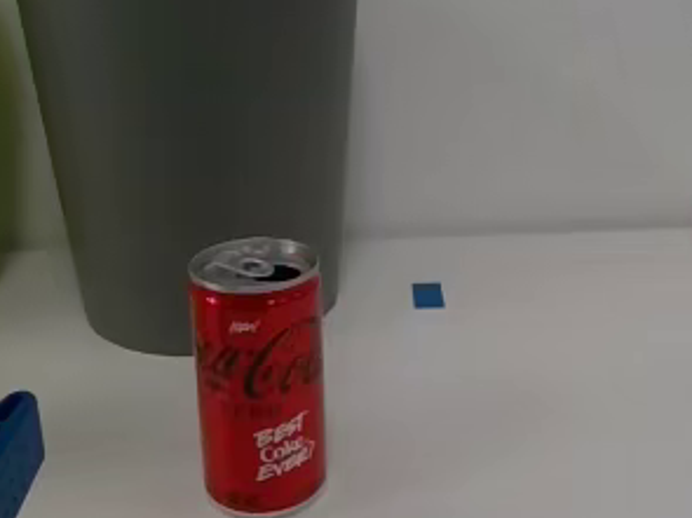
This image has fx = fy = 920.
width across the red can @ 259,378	5.0 cm.
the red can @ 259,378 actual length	11.4 cm.
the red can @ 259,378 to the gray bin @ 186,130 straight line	16.0 cm.
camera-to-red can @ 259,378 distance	35.9 cm.
